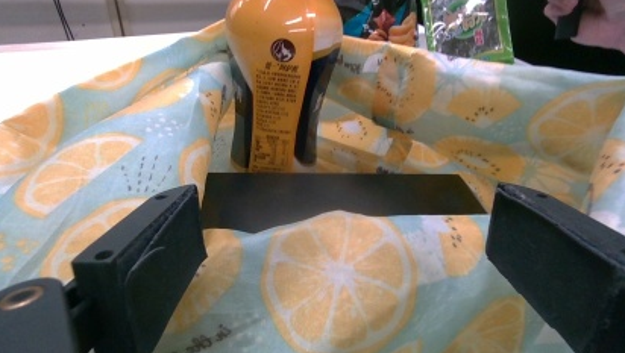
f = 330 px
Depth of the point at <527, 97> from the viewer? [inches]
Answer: The point at <527, 97> sits about 5.9 inches away.
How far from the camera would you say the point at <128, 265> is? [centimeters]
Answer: Roughly 6.1 centimeters from the viewpoint.
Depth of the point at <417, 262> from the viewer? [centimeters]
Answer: Estimated at 10.7 centimeters.
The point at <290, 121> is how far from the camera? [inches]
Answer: The point at <290, 121> sits about 7.1 inches away.
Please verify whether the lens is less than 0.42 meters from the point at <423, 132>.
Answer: Yes
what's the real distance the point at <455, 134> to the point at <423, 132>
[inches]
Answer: Roughly 0.6 inches in a straight line.
